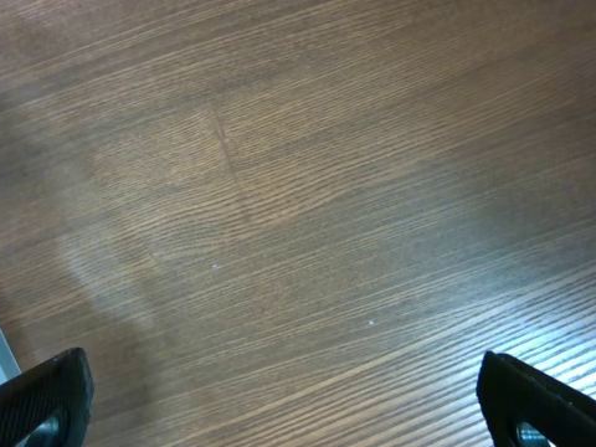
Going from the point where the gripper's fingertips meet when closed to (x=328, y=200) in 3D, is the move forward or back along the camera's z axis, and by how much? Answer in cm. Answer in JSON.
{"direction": "forward", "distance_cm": 20.2}

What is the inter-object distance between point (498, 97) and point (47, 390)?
13.01 inches

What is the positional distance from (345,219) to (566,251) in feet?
0.56

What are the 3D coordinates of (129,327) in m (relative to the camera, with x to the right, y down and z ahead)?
(-0.121, 0.075, 0.288)

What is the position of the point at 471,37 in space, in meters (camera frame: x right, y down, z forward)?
(0.132, -0.142, 0.306)

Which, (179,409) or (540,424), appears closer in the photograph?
(540,424)

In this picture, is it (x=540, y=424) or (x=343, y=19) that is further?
(x=343, y=19)

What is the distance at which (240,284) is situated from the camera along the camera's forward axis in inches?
11.52

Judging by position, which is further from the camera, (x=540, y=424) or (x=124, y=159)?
(x=124, y=159)

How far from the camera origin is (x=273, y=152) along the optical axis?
0.974ft

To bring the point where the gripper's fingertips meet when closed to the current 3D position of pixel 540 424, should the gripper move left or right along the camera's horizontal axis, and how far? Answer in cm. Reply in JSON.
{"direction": "right", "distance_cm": 4.6}

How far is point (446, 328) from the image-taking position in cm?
29.7

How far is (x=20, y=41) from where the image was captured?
0.29m

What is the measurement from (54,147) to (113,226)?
73mm

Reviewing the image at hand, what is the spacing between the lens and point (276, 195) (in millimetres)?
296

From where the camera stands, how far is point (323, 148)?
0.30 metres

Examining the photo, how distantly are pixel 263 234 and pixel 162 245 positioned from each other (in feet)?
0.24

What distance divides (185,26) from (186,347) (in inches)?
9.28

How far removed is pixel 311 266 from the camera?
0.29 meters

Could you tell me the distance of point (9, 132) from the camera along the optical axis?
289 mm

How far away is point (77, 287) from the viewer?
0.29 metres

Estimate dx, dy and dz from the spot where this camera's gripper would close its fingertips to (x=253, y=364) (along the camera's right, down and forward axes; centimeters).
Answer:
(-3.1, 6.7, 19.6)

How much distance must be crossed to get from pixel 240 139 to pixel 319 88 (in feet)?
0.23

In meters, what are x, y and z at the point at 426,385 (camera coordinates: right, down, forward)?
(0.094, 0.119, 0.295)

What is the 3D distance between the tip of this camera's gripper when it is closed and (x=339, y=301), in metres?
0.20
